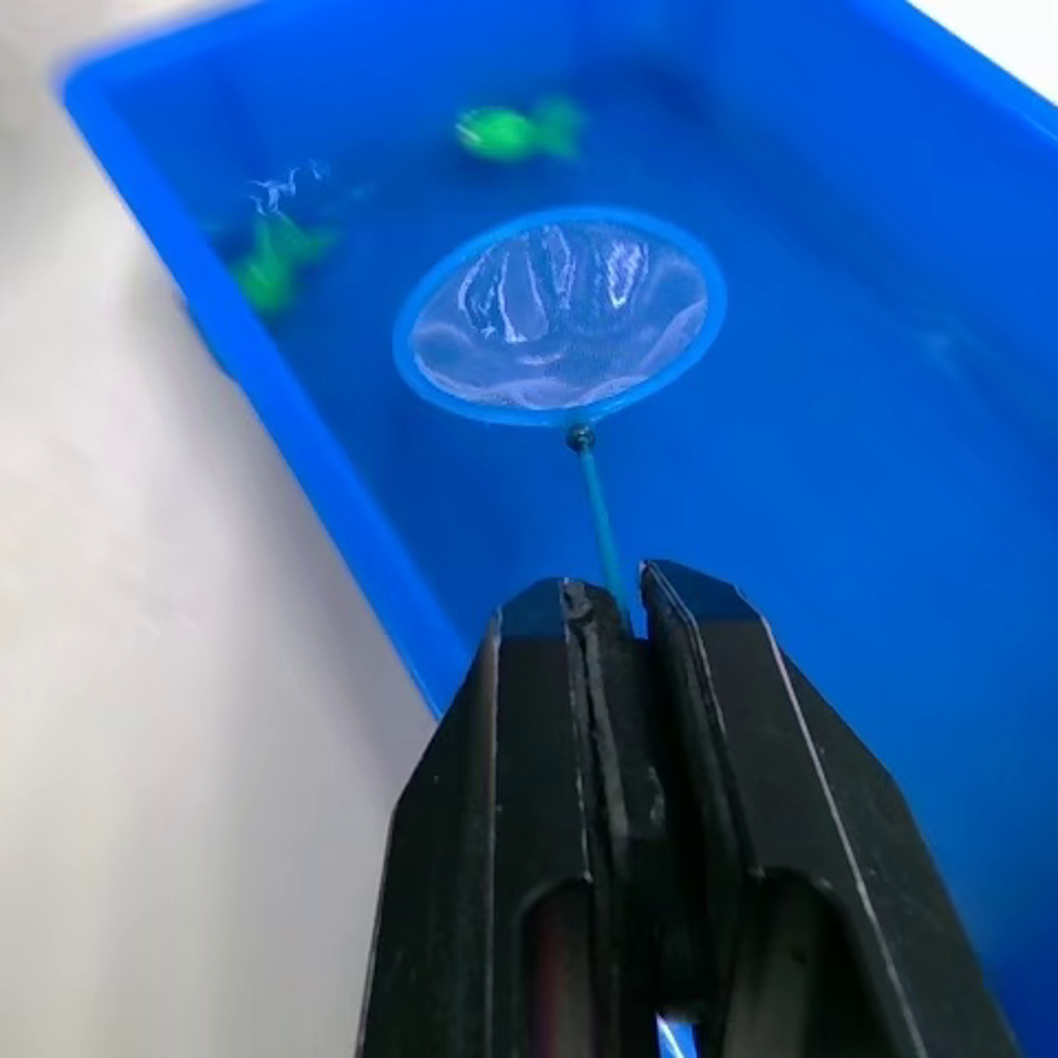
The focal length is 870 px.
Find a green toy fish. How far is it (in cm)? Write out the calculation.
Location: (499, 133)
Opposite edges: (457, 134), (578, 129)
Apparent size = sqrt((578 - 457)^2 + (134 - 129)^2) = 121 px
True size ≈ 3.9 cm
Distance = focal length * true size / apparent size = 870 * 3.9 / 121 = 28.0 cm
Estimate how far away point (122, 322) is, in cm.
26.3
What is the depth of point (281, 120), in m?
0.233
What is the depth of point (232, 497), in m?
0.235
